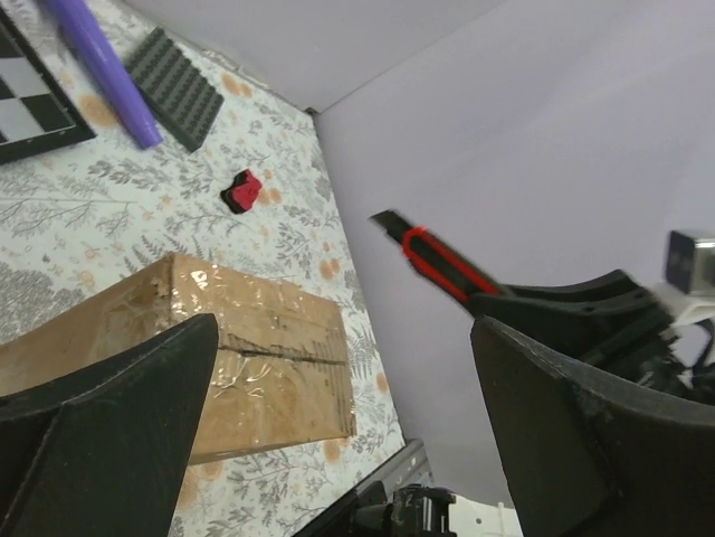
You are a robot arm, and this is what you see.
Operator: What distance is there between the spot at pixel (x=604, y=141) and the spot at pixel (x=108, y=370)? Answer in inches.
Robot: 32.1 inches
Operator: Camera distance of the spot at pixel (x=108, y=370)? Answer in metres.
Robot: 0.094 metres
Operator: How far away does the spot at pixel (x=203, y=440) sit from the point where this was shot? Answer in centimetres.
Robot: 21.2 centimetres
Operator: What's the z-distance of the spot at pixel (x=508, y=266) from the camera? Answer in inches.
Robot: 31.0 inches
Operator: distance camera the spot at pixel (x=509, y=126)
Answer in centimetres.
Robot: 79.6 centimetres
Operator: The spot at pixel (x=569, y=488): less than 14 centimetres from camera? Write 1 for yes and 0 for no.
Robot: 1
